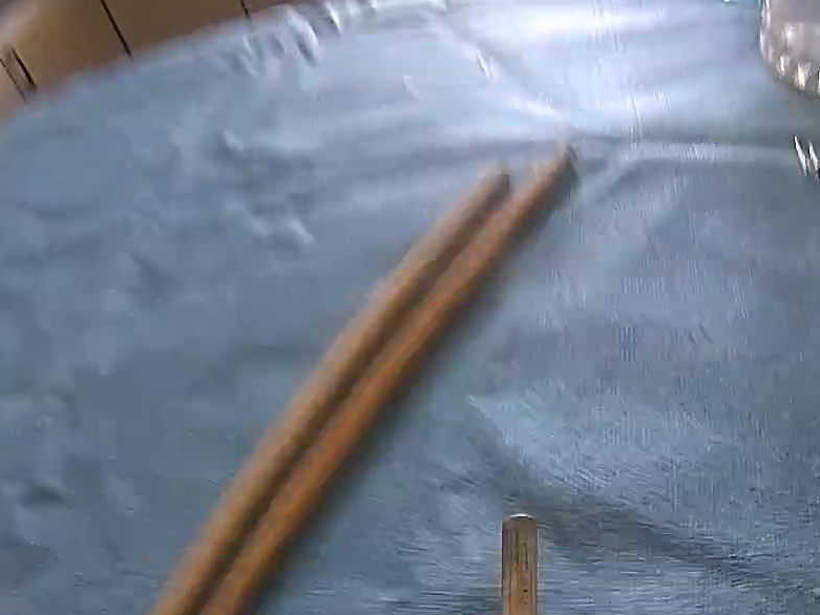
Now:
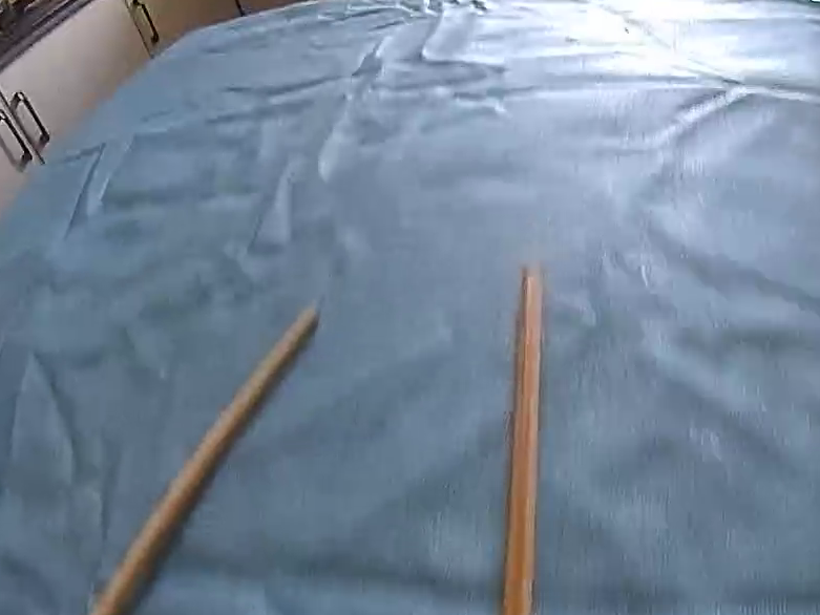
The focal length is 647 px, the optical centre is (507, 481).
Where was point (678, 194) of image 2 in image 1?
[530, 375]
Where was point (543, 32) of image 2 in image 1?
[375, 87]
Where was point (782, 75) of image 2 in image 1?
[688, 116]
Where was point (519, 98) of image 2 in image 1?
[329, 209]
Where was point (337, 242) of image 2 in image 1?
[105, 491]
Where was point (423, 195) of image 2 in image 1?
[197, 406]
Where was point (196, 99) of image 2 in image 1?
[2, 224]
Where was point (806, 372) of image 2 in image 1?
out of view
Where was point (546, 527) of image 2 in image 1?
out of view
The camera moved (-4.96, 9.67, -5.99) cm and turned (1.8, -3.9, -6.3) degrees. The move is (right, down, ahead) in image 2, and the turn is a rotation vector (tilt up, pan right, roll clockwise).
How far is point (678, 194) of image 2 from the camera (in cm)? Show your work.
Match in image 1: (530, 375)
Lens distortion: too large to triangulate
Depth by eye ≈ 24.5 cm
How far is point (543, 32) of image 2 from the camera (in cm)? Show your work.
Match in image 1: (375, 87)
Lens distortion: too large to triangulate
Depth by eye ≈ 34.3 cm
